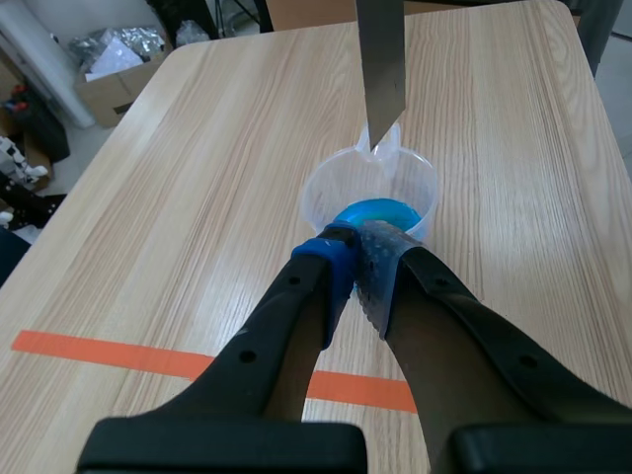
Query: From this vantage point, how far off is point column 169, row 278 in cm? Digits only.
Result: 36.7
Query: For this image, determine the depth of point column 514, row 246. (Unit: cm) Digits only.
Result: 31.1
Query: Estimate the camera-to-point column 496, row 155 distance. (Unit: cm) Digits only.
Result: 37.2
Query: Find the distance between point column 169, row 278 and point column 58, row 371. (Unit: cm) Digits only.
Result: 11.9
